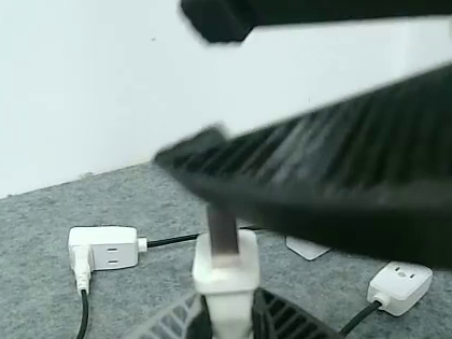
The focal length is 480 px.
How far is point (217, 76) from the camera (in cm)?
54.9
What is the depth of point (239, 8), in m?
0.112
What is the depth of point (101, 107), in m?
0.479
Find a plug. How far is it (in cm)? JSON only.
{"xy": [397, 286], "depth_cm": 34.6}
